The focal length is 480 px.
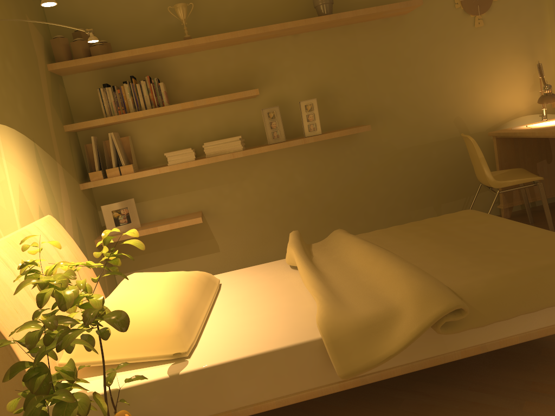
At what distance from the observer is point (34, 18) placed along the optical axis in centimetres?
309

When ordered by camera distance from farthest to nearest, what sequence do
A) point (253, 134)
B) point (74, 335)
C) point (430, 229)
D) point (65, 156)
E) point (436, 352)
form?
1. point (253, 134)
2. point (65, 156)
3. point (430, 229)
4. point (436, 352)
5. point (74, 335)

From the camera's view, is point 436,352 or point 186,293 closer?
point 436,352

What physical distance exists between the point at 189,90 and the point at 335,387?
2557 millimetres

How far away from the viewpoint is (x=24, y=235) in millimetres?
2027

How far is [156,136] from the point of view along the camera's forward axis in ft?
11.7

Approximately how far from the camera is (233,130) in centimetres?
365

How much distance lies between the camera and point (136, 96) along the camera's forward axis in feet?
10.8

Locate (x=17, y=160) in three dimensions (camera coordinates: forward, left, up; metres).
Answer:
(2.32, 1.25, 0.23)

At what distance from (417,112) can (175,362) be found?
2929 mm

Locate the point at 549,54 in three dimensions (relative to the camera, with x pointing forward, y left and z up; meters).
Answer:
(3.93, -2.22, 1.26)

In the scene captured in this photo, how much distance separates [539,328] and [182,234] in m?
2.59

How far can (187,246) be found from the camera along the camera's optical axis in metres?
3.73

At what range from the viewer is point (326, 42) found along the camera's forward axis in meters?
3.66

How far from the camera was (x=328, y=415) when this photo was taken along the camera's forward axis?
6.04 feet

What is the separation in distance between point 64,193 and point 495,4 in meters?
3.49

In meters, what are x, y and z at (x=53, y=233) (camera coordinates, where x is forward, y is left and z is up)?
(2.30, 1.07, -0.12)

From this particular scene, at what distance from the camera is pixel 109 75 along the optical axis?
347cm

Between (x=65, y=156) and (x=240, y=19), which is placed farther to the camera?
(x=240, y=19)

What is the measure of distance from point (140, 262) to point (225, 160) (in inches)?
42.2

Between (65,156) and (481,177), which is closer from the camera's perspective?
(65,156)

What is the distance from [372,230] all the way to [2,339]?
3.20 metres

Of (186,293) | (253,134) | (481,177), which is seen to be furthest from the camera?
(253,134)
